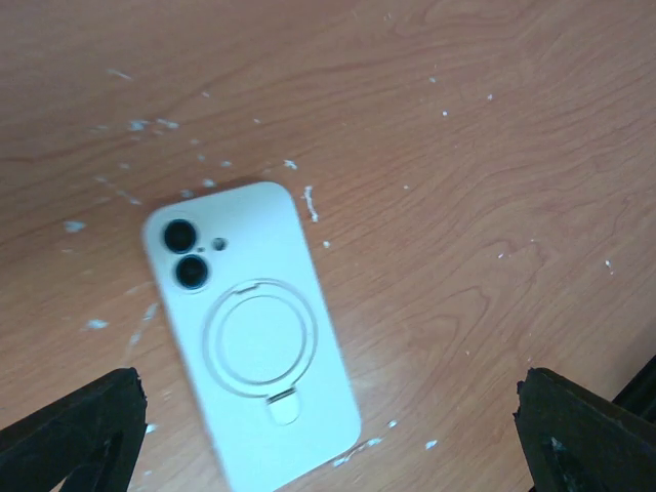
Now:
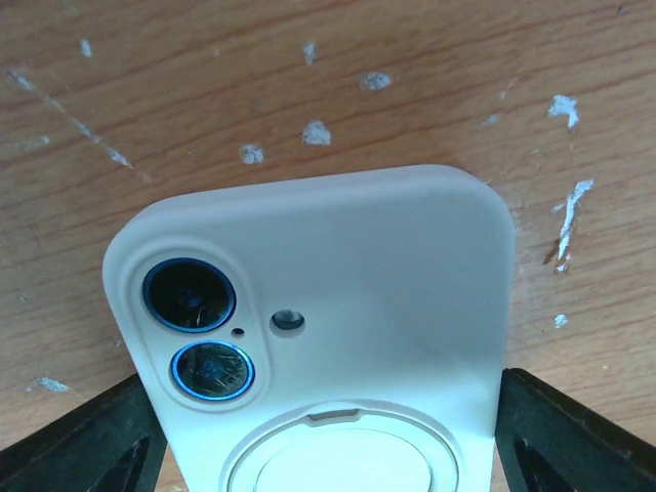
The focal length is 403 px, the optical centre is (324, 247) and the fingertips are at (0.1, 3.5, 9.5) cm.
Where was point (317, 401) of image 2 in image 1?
[238, 282]
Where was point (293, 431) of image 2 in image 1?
[231, 299]
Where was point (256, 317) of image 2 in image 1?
[207, 241]
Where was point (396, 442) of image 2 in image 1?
[278, 302]
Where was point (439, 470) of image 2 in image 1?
[303, 317]
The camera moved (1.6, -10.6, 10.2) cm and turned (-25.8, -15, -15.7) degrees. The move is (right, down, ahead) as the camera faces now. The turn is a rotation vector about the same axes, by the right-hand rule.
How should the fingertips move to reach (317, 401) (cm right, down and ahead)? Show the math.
Same point in image 1: (238, 282)
Lens distortion: small
Without the rotation = (238, 282) rotated by (25.8, 15, 15.7) degrees = (363, 85)
Shift in y = 85 - 401 = -316 px
Pixels from centre = 85 - 247 = -162 px
Depth = (focal length * move down - pixels from centre * move ahead) / shift = (403 * (-10.6) - (-162) * 10.2) / (-316) = (-4271.8 - (-1652.4)) / (-316) = -2619.4 / (-316) = 8.3 cm
Right of the camera = (x - centre x) * depth / focal length = (317 - 324) * 8.3 / 403 = -0.1 cm
Down from the camera = (y - centre y) * depth / focal length = (401 - 247) * 8.3 / 403 = 3.2 cm
Offset = (right, down, depth) - fingertips = (-0.1, 3.2, 8.3) - (0.1, 3.5, 9.5) = (-0.2, -0.3, -1.2) cm
If I closed now, would that point be between the fingertips? yes
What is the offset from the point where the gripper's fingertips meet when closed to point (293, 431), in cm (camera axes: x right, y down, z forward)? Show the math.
Same point in image 1: (231, 299)
Lens distortion: small
Without the rotation = (231, 299) rotated by (25.8, 15, 15.7) degrees = (352, 101)
Shift in y = 101 - 431 = -330 px
Pixels from centre = 101 - 247 = -146 px
Depth = (focal length * move down - pixels from centre * move ahead) / shift = (403 * (-10.6) - (-146) * 10.2) / (-330) = (-4271.8 - (-1489.2)) / (-330) = -2782.6 / (-330) = 8.4 cm
Right of the camera = (x - centre x) * depth / focal length = (293 - 324) * 8.4 / 403 = -0.6 cm
Down from the camera = (y - centre y) * depth / focal length = (431 - 247) * 8.4 / 403 = 3.8 cm
Offset = (right, down, depth) - fingertips = (-0.6, 3.8, 8.4) - (0.1, 3.5, 9.5) = (-0.7, 0.3, -1.1) cm
If I closed now, would that point be between the fingertips? yes
